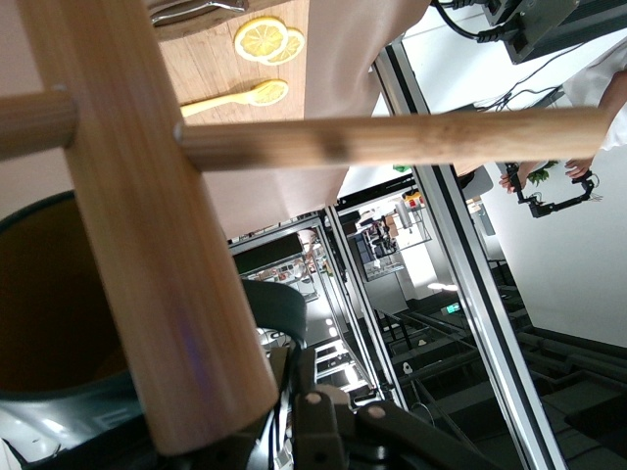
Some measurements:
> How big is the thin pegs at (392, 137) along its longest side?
0.08 metres
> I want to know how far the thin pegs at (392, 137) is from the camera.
0.07 metres
